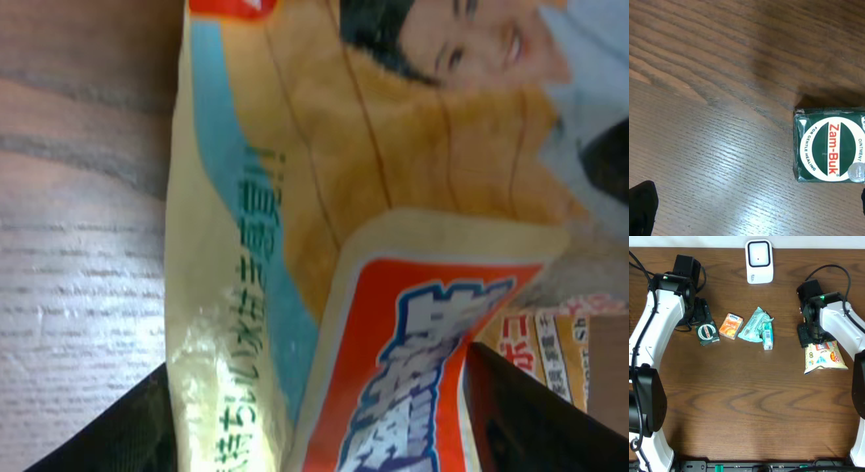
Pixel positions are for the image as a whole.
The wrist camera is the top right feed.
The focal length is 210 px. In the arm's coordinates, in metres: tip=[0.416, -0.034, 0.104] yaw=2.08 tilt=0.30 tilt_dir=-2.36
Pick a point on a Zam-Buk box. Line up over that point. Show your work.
Zam-Buk box: at (833, 144)
Spot straight below the gripper: (766, 134)
Error right in the picture ≈ 0.056 m
Error up in the picture ≈ 0.001 m
Picture right, in the arm's axes = (cos(yaw), sin(yaw)) = (cos(2.08), sin(2.08)) = (-0.487, 0.873)
Picture up, in the arm's axes = (-sin(yaw), cos(yaw)) = (-0.873, -0.487)
Move = error right × picture right + error up × picture up = 0.056 × (-0.487, 0.873) + 0.001 × (-0.873, -0.487) = (-0.028, 0.048) m
Target = tip + move = (0.416, -0.034) + (-0.028, 0.048) = (0.388, 0.014) m
Distance to move = √((-0.028)² + 0.048²) = 0.056 m
Lined up already (within 0.02 m)? 0.056 ≥ 0.02, so no
